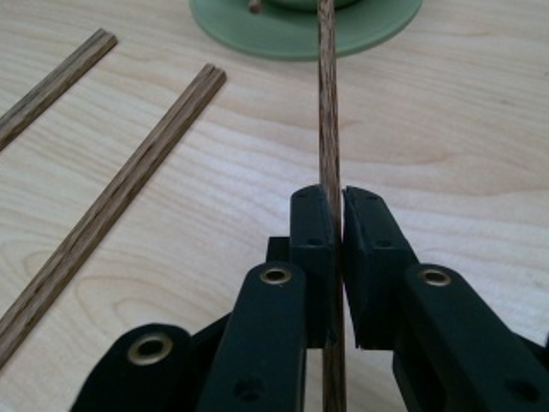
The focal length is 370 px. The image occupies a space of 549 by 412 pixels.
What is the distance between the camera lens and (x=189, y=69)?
22.6 centimetres

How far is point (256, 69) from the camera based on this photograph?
0.220 meters

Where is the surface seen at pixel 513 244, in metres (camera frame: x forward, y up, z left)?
(0.149, -0.016, -0.101)

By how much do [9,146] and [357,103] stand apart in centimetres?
18.9

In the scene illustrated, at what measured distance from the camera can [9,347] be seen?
154mm

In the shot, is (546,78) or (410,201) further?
(546,78)

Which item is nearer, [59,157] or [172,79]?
[59,157]

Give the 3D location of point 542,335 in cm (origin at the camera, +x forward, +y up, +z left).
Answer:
(13.0, -4.8, -10.0)

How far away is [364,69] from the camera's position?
0.210 meters

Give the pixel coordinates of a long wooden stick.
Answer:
(330, 103)

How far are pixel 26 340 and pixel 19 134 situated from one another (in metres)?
0.117

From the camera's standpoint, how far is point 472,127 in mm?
181

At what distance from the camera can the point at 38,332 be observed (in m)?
0.157

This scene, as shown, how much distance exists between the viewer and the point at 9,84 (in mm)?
238

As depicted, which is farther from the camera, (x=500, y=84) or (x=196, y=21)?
(x=196, y=21)

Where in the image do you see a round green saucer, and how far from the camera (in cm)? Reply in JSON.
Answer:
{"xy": [283, 38], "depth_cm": 22.4}

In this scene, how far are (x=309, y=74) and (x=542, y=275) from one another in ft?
0.503

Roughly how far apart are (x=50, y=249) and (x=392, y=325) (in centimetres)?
15.9

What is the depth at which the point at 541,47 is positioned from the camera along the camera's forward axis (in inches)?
8.05
